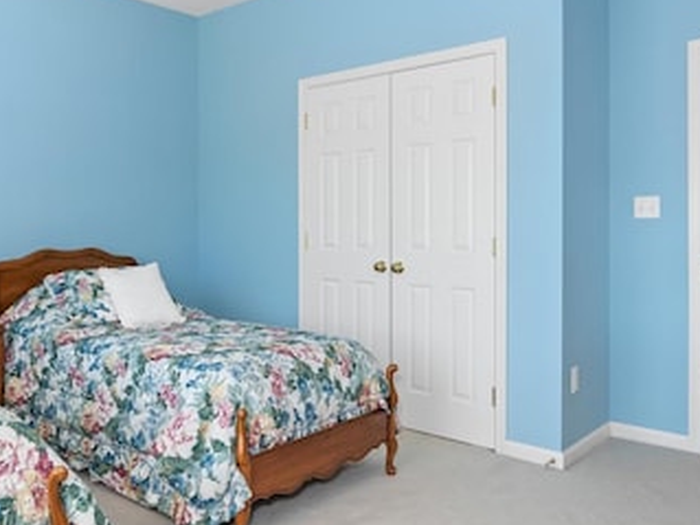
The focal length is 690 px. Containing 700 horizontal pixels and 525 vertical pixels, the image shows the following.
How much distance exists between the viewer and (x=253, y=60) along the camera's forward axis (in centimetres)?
481

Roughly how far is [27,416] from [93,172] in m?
1.67

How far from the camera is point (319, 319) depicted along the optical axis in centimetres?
462

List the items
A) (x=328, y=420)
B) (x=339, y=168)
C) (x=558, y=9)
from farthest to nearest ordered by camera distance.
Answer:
1. (x=339, y=168)
2. (x=558, y=9)
3. (x=328, y=420)

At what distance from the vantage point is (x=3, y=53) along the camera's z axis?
3.79m

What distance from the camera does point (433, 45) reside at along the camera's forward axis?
13.2ft

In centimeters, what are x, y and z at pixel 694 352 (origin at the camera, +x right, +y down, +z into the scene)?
(176, 46, 405)

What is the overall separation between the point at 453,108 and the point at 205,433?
231cm

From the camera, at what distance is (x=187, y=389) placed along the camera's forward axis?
106 inches

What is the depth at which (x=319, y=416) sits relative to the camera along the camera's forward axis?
9.90 ft

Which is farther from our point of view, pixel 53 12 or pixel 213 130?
pixel 213 130

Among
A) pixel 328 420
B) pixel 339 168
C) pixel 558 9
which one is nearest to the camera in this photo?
pixel 328 420

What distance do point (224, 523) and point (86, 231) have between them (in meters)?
2.36

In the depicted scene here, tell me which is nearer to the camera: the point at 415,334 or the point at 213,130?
the point at 415,334

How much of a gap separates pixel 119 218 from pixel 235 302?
1057 millimetres

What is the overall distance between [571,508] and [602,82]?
228 cm

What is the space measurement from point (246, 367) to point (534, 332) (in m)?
1.68

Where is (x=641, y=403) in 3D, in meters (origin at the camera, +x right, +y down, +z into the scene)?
(1.56, 0.76, 4.21)

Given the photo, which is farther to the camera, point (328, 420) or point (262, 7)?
point (262, 7)

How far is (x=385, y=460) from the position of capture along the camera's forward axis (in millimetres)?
3691

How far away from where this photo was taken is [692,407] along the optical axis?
407 centimetres

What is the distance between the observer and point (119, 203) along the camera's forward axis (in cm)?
455

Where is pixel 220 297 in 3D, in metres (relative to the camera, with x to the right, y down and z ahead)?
(-0.98, 0.26, 5.11)
